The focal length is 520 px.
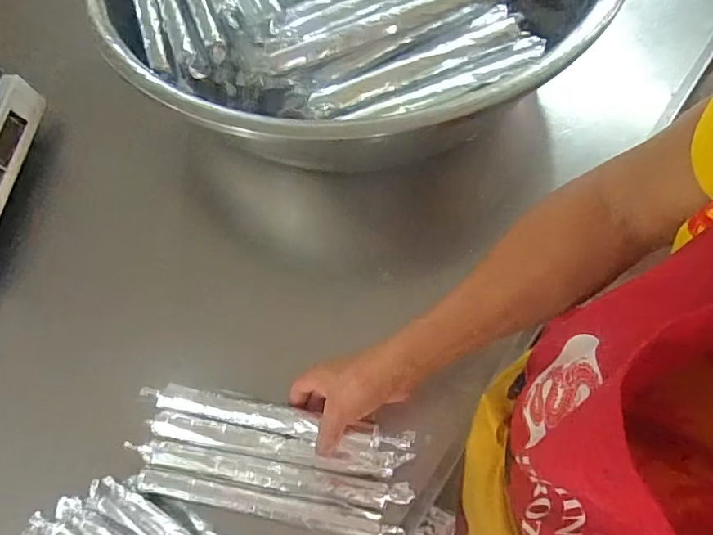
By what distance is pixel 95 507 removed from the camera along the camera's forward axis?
505mm

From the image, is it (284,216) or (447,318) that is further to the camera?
(284,216)

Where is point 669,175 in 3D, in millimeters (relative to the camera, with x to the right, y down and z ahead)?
(210, -62, 353)

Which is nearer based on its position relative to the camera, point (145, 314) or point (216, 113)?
point (216, 113)

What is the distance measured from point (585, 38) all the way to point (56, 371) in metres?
0.87

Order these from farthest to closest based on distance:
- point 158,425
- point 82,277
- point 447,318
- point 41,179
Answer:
point 82,277 > point 41,179 > point 158,425 > point 447,318

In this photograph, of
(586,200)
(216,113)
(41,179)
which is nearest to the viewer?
(586,200)

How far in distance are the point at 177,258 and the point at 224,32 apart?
38.6 centimetres

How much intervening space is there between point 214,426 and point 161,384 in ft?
1.28

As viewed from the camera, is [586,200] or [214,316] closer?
[586,200]

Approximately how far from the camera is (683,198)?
0.34 metres

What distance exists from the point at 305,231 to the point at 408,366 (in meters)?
0.45

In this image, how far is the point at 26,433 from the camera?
0.80 metres

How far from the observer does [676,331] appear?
0.824 ft

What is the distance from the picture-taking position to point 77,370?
0.85 m

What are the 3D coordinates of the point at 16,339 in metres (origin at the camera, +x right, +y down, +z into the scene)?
(-0.522, 0.110, 0.805)

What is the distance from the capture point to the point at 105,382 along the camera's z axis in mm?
864

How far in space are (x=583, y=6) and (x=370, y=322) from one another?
63.4 centimetres

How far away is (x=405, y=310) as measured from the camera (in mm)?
944

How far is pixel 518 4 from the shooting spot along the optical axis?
2.721 feet

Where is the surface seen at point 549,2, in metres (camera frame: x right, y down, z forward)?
(0.309, -0.424, 0.841)

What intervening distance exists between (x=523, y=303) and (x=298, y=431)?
0.868 ft

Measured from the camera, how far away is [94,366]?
33.84 inches
